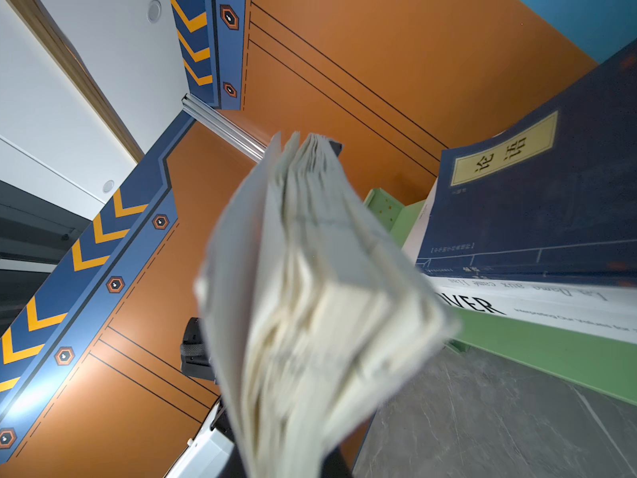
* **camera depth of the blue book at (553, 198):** 189 mm
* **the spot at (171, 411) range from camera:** 675 mm
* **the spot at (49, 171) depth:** 1637 mm
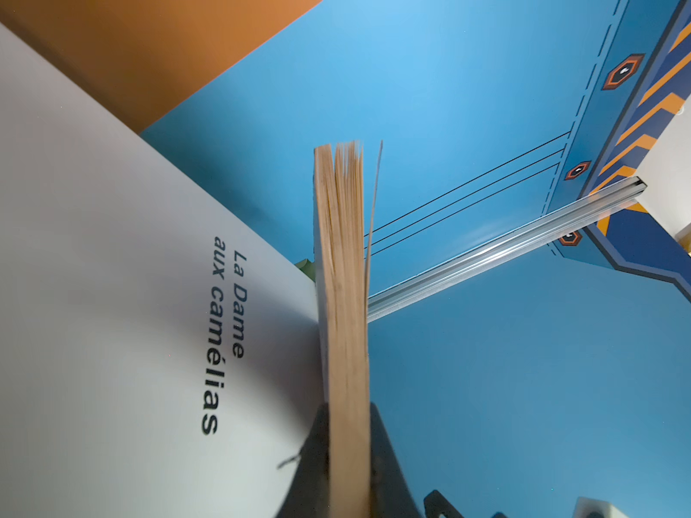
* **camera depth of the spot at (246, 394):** 146 mm
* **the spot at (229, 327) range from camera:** 153 mm
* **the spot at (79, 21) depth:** 195 mm
